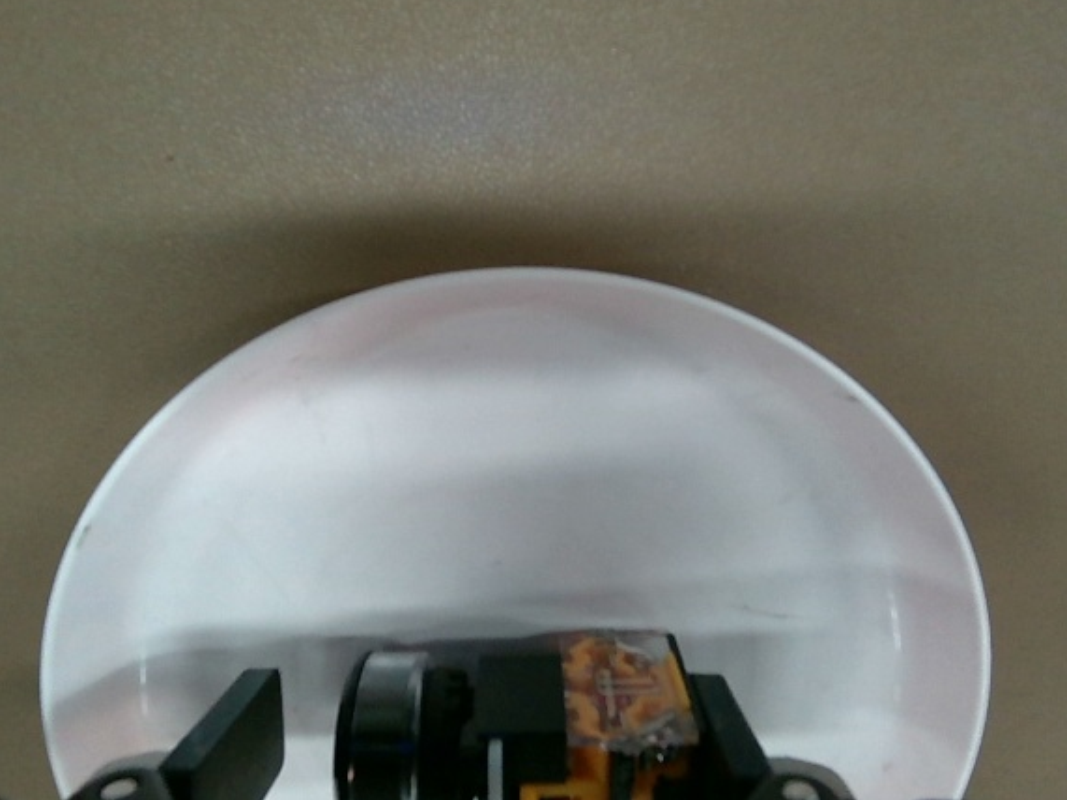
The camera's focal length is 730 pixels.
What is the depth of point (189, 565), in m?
0.145
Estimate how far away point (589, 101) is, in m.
0.127
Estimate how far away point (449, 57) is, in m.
0.124
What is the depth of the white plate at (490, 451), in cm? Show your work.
Physical size ≈ 16.4 cm
Edge pixels: (47, 618), (955, 514)
Apparent size = sqrt((955 - 47)^2 + (618 - 514)^2) = 914 px
Distance = focal length * physical size / apparent size = 730 * 16.4 / 914 = 13.1 cm
